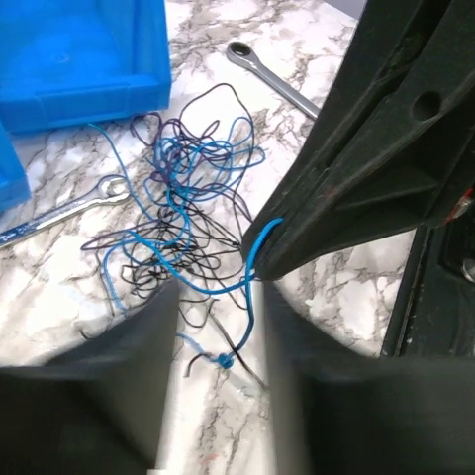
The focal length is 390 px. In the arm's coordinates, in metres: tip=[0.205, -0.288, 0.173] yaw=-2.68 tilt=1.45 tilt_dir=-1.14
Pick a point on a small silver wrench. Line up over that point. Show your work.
Small silver wrench: at (104, 193)
Going straight down, the gripper lands at: (178, 383)
Offset right in the picture ≈ -0.078 m
Offset up in the picture ≈ 0.151 m
Picture right, in the arm's axes = (cos(yaw), sin(yaw)) = (cos(-2.68), sin(-2.68)) = (-0.895, -0.445)
Picture up, in the arm's axes = (-sin(yaw), cos(yaw)) = (0.445, -0.895)
Move = offset right * picture right + offset up * picture up = -0.078 * (-0.895, -0.445) + 0.151 * (0.445, -0.895) = (0.137, -0.100) m
Goal = tip + move = (0.205, -0.288) + (0.137, -0.100) = (0.342, -0.388) m
Distance to move = sqrt(0.137^2 + (-0.100)^2) = 0.170 m
Lined up to begin with (within 0.02 m)? 0.170 >= 0.02, so no
